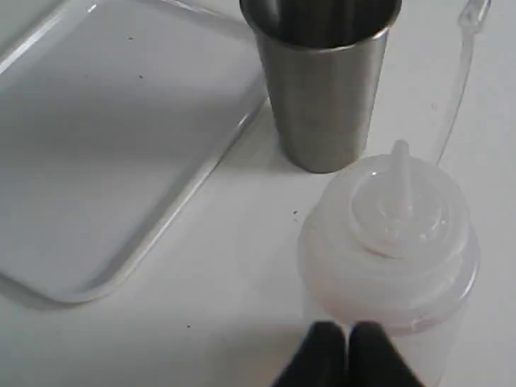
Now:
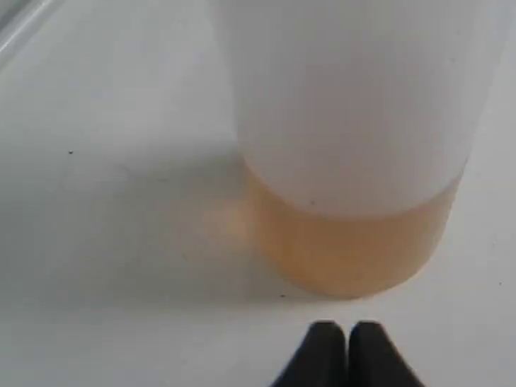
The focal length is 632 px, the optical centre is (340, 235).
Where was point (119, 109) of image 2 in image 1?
[210, 299]
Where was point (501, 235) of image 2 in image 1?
out of view
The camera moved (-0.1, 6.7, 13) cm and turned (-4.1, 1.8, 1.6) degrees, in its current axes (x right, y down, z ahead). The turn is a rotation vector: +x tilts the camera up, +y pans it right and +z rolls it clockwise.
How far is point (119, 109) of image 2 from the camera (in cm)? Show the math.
Same point in image 1: (210, 299)
Lens distortion: small
With the camera's turn undone = (210, 299) rotated by (4.1, -1.8, -1.6) degrees = (191, 258)
Shift in y = 258 - 109 = 149 px
Pixels from centre = 258 - 235 = 23 px
Depth = (focal length × move down - pixels from centre × move ahead) / shift = (632 × 6.7 - 23 × 13) / 149 = (4234.4 - 299) / 149 = 3935.4 / 149 = 26.4 cm
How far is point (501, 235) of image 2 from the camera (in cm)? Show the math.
Same point in image 1: out of view, so can't triangulate
Depth ≈ 24.5 cm
